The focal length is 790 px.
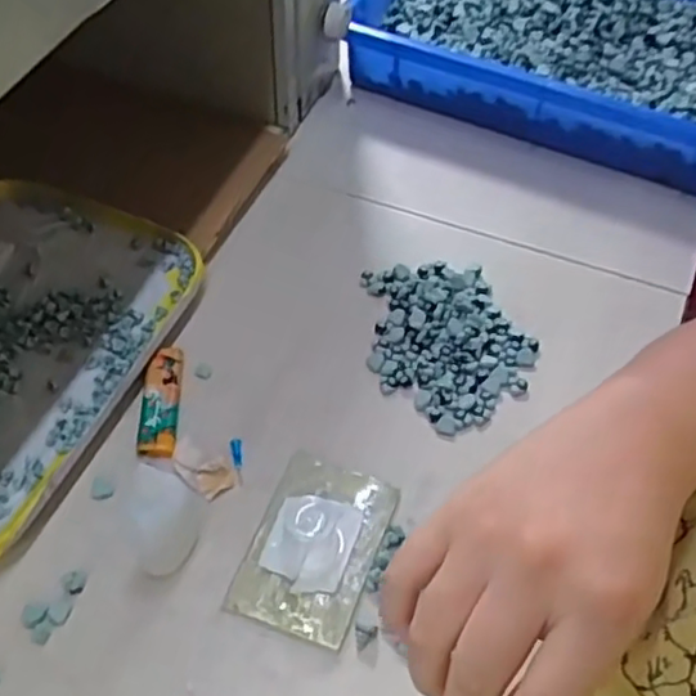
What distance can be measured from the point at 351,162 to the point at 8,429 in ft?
1.132

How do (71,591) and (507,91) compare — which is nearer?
(71,591)

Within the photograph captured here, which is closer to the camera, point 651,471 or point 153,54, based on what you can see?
point 651,471

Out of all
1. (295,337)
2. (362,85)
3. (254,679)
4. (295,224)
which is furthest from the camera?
(362,85)

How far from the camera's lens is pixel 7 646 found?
406 mm

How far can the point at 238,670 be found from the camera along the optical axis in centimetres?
40.5

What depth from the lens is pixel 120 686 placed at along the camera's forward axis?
40.2 cm

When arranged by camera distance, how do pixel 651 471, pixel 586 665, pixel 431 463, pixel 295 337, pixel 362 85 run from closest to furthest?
pixel 586 665 < pixel 651 471 < pixel 431 463 < pixel 295 337 < pixel 362 85

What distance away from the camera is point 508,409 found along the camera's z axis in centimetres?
51.4

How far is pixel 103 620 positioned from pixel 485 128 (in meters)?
0.497

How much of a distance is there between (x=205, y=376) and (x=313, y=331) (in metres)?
0.085

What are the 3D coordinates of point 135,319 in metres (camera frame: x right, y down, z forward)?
(-0.143, -0.018, 0.526)

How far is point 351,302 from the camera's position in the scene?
571mm

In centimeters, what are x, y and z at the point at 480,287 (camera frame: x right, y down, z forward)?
(9.5, -4.3, 57.6)

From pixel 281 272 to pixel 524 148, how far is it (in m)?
0.240

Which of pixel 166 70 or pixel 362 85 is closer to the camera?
pixel 166 70

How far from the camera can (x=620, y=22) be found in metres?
0.748

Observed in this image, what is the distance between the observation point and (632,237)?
0.618 metres

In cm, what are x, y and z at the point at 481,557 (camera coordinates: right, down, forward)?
(4.4, 6.9, 25.6)

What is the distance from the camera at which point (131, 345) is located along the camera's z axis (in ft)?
1.677

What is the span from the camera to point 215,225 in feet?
2.027

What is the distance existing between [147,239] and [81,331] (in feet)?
0.306

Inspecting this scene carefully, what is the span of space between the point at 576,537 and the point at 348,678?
20.3cm
